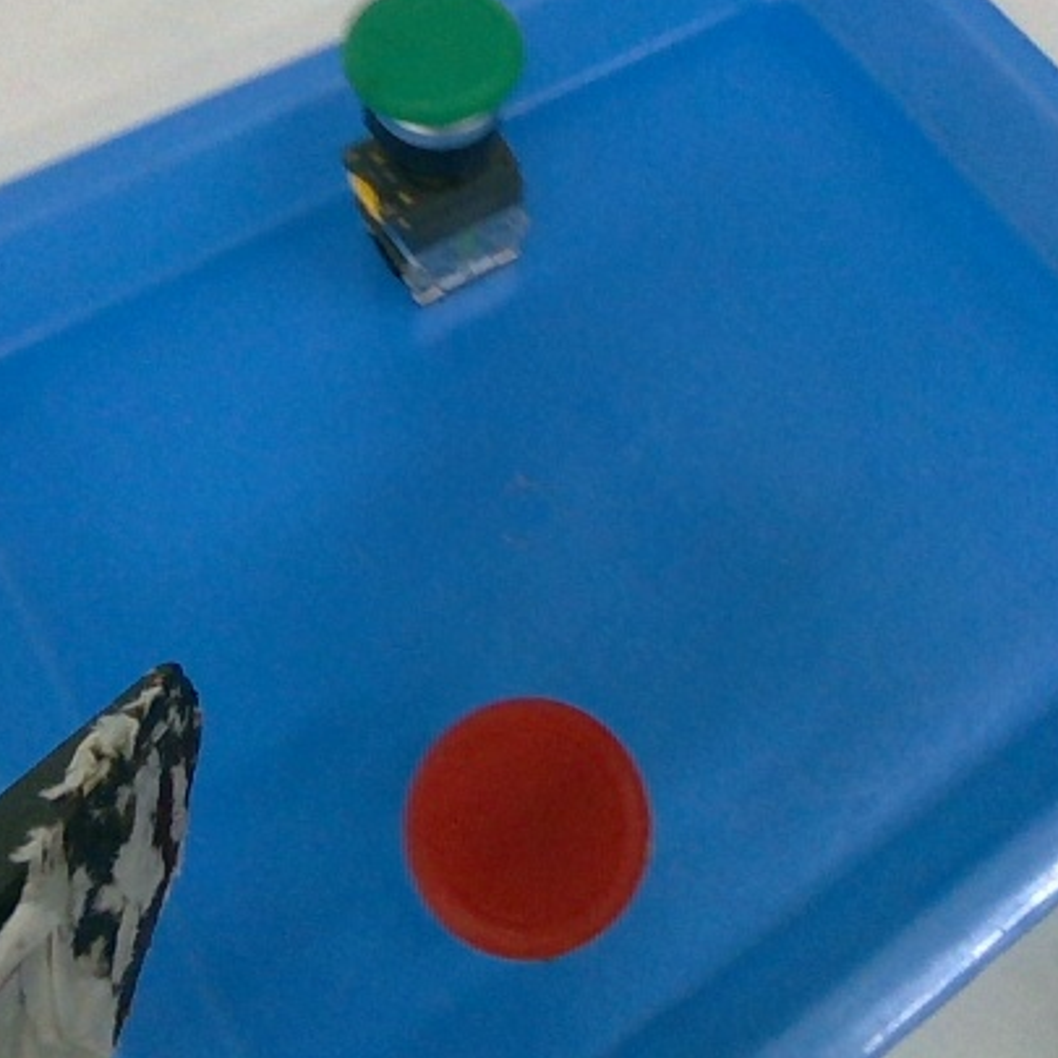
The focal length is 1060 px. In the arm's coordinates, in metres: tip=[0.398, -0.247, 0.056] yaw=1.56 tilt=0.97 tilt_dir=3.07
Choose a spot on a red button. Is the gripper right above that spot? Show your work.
Red button: at (529, 829)
Where the gripper would land: (579, 799)
Offset right in the image ≈ -0.008 m
Offset up in the image ≈ -0.004 m
Image right, in the arm's axes = (cos(yaw), sin(yaw)) = (cos(1.56), sin(1.56)) = (0.011, 1.000)
Image up, in the arm's axes = (-sin(yaw), cos(yaw)) = (-1.000, 0.011)
Move = offset right × image right + offset up × image up = -0.008 × (0.011, 1.000) + (-0.004) × (-1.000, 0.011) = (0.004, -0.008) m
Target = tip + move = (0.398, -0.247) + (0.004, -0.008) = (0.402, -0.255) m
Length of the move = √(0.004² + (-0.008)²) = 0.009 m
Lined up (within 0.02 m)? 0.009 < 0.02, so yes
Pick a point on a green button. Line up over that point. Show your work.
Green button: at (437, 61)
Where the gripper would land: (579, 799)
Offset right in the image ≈ -0.026 m
Offset up in the image ≈ 0.145 m
Image right, in the arm's axes = (cos(yaw), sin(yaw)) = (cos(1.56), sin(1.56)) = (0.011, 1.000)
Image up, in the arm's axes = (-sin(yaw), cos(yaw)) = (-1.000, 0.011)
Move = offset right × image right + offset up × image up = -0.026 × (0.011, 1.000) + 0.145 × (-1.000, 0.011) = (-0.145, -0.024) m
Target = tip + move = (0.398, -0.247) + (-0.145, -0.024) = (0.253, -0.271) m
Length of the move = √((-0.145)² + (-0.024)²) = 0.147 m
Already lined up (within 0.02 m)? 0.147 ≥ 0.02, so no
